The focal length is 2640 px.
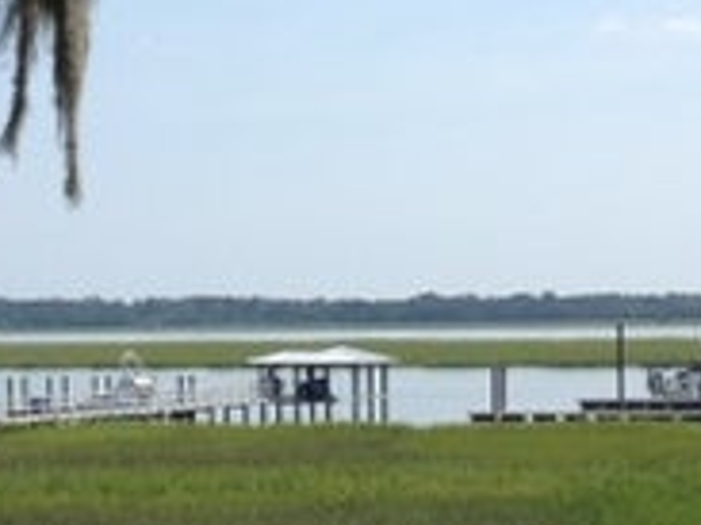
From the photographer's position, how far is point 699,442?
43.1m

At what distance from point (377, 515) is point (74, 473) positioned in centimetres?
911

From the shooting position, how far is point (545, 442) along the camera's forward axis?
4329cm

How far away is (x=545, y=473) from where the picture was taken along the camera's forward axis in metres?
34.0

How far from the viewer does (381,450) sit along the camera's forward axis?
41.6 metres

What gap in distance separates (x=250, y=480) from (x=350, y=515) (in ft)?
19.1

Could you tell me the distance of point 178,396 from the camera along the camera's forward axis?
6631 cm

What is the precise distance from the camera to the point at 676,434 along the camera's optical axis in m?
45.9

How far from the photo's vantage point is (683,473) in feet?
110

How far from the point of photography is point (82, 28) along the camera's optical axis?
1376cm

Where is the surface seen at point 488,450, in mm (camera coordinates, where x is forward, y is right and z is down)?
(40861, 2138, 2909)

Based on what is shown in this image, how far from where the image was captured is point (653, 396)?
204 feet

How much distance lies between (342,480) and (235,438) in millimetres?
13685

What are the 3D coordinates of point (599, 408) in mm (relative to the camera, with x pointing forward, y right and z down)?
(62408, 5897, 3447)

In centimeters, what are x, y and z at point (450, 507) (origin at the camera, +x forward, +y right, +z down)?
(2771, 105, 258)
